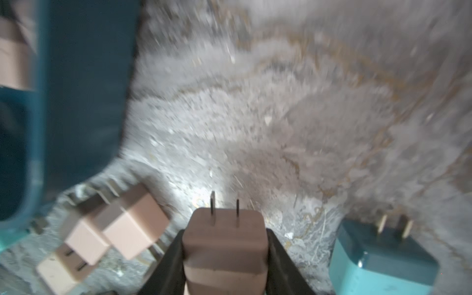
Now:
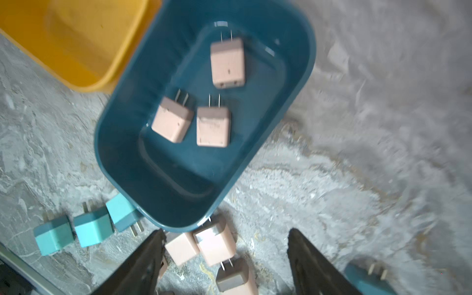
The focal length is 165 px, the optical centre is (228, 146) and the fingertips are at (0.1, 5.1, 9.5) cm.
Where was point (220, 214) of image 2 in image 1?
[140, 182]
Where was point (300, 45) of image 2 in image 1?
out of view
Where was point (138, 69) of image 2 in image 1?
out of view
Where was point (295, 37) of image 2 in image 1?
out of view
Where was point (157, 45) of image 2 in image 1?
out of view
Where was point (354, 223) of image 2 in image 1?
[347, 150]
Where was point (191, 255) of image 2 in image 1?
[102, 248]
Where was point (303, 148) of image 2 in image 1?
[238, 35]
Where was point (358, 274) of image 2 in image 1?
[360, 236]
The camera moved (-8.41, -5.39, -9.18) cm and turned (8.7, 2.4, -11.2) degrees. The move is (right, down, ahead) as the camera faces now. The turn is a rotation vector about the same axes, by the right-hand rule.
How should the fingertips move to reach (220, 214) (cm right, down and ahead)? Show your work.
Match in image 1: (140, 182)
Lens distortion: small
Corrected for the turn = (140, 182) rotated by (-8.7, -2.4, 11.2) degrees = (119, 190)
Parallax in x = 119 − 220 = -101 px
Pixels from centre = 119 − 228 = -109 px
Depth = (focal length × move right − pixels from centre × move ahead) / parallax = (165 × (-8.41) − (-109) × (-9.18)) / (-101) = (-1387.65 − 1000.62) / (-101) = -2388.27 / (-101) = 23.6 cm
Right of the camera ≈ -1.2 cm
Down from the camera ≈ 9.1 cm
Offset = (right, down, depth) − fingertips = (-1.2, 9.1, 23.6) − (0.1, 5.1, 9.5) = (-1.3, 4.0, 14.1) cm
Would closing now pinch that exact spot? no
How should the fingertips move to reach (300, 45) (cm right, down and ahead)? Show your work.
Match in image 1: out of view, so can't triangulate
Estimated depth ≈ 17.0 cm
Right of the camera ≈ 7.4 cm
Down from the camera ≈ -9.7 cm
Offset = (right, down, depth) − fingertips = (7.4, -9.7, 17.0) − (0.1, 5.1, 9.5) = (7.3, -14.8, 7.5) cm
Would closing now pinch that exact spot? no
